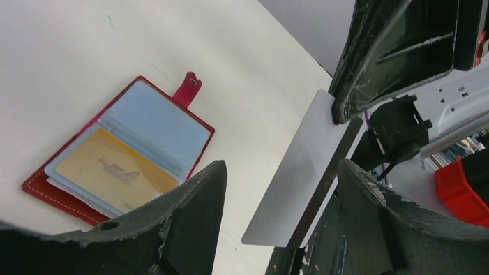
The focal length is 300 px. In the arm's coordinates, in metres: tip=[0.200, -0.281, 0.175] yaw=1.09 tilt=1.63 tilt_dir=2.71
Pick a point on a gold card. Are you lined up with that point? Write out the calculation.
Gold card: pixel (104, 166)
Where the gripper would land if lowered vertically: (281, 163)
Error right in the picture ≈ -0.065 m
Error up in the picture ≈ 0.059 m
Picture right, in the arm's axes = (cos(yaw), sin(yaw)) = (cos(1.09), sin(1.09)) = (0.462, 0.887)
Picture up, in the arm's axes = (-sin(yaw), cos(yaw)) = (-0.887, 0.462)
Move = error right * picture right + error up * picture up = -0.065 * (0.462, 0.887) + 0.059 * (-0.887, 0.462) = (-0.082, -0.030) m
Target = tip + move = (0.200, -0.281) + (-0.082, -0.030) = (0.118, -0.311) m
Distance to move = sqrt((-0.082)^2 + (-0.030)^2) = 0.087 m
Lined up (within 0.02 m)? 0.087 >= 0.02, so no
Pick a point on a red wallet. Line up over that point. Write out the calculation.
Red wallet: pixel (37, 187)
Where the gripper would land if lowered vertically: (281, 163)
Error right in the picture ≈ -0.098 m
Error up in the picture ≈ 0.029 m (measured parallel to the ground, though from here the point appears below the landing spot)
Picture right, in the arm's axes = (cos(yaw), sin(yaw)) = (cos(1.09), sin(1.09)) = (0.462, 0.887)
Picture up, in the arm's axes = (-sin(yaw), cos(yaw)) = (-0.887, 0.462)
Move = error right * picture right + error up * picture up = -0.098 * (0.462, 0.887) + 0.029 * (-0.887, 0.462) = (-0.071, -0.074) m
Target = tip + move = (0.200, -0.281) + (-0.071, -0.074) = (0.129, -0.355) m
Distance to move = sqrt((-0.071)^2 + (-0.074)^2) = 0.103 m
Already lined up (within 0.02 m)? 0.103 >= 0.02, so no
